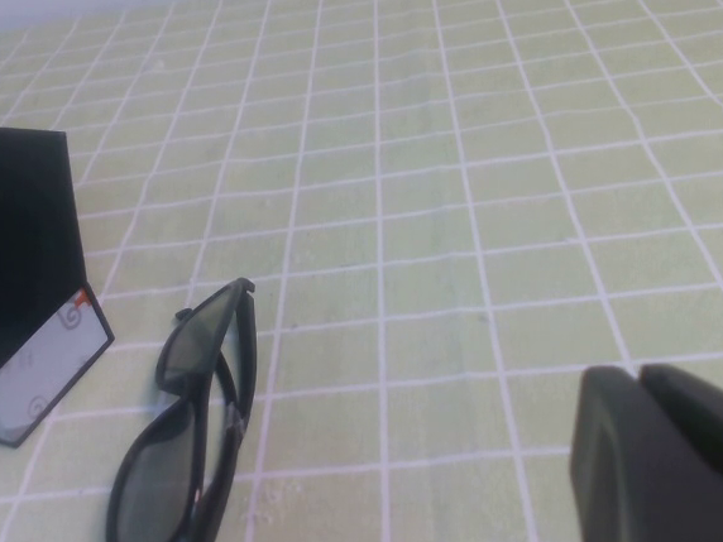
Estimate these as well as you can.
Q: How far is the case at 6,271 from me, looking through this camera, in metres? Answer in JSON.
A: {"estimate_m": 0.352}
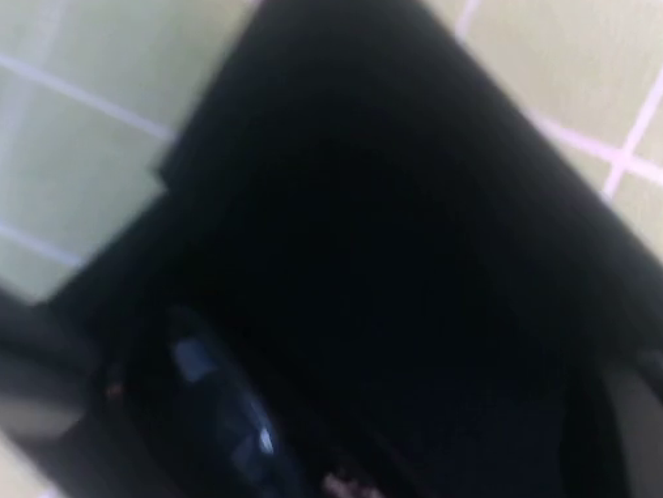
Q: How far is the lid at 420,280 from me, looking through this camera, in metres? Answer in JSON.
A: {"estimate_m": 0.197}
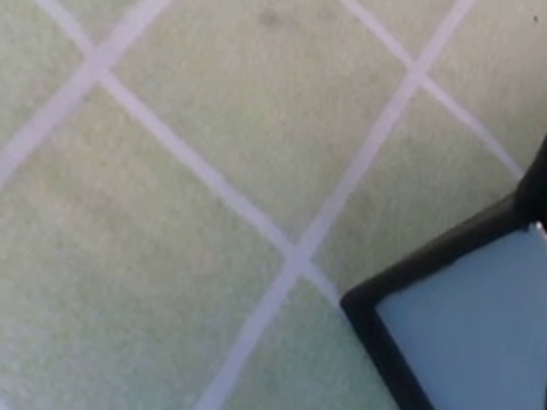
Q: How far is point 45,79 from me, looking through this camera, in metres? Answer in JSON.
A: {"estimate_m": 0.155}
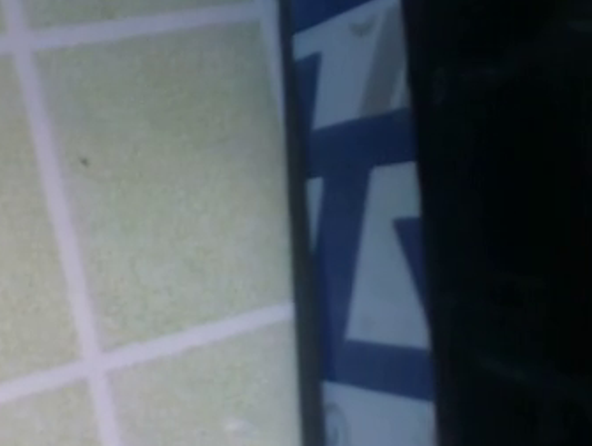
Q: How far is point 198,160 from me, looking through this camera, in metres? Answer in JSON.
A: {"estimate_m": 0.167}
